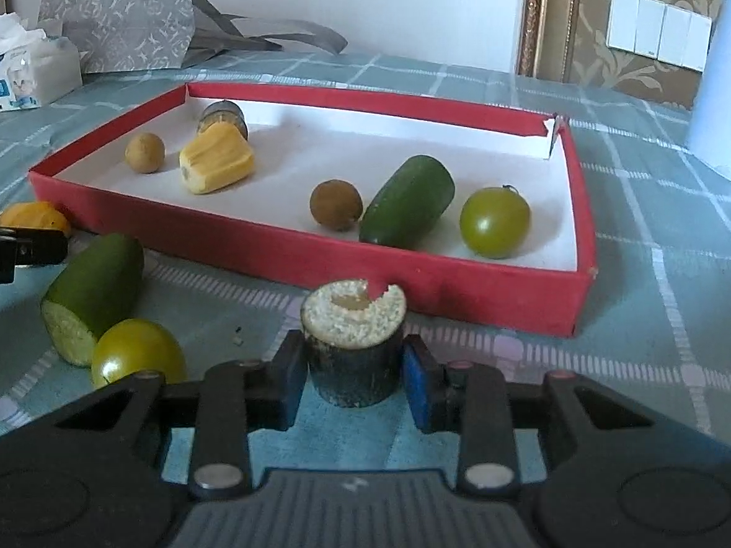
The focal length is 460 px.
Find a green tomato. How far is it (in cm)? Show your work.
Pixel: (493, 214)
Endpoints: (459, 222), (530, 222)
Apparent size = 530 - 459 = 71 px
Actual size ≈ 3.5 cm
Depth = focal length * actual size / apparent size = 460 * 3.5 / 71 = 22.7 cm
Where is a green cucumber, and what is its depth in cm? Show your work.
Pixel: (403, 211)
Endpoints: (381, 188), (434, 225)
Apparent size = sqrt((434 - 381)^2 + (225 - 188)^2) = 65 px
Actual size ≈ 3.2 cm
Depth = focal length * actual size / apparent size = 460 * 3.2 / 65 = 22.6 cm
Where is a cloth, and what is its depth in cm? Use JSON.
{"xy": [724, 315], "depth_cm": 18.8}
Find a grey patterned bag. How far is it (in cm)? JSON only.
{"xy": [131, 24], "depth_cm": 52.3}
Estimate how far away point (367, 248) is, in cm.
17.8
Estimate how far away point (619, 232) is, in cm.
25.5
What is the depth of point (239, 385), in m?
0.08
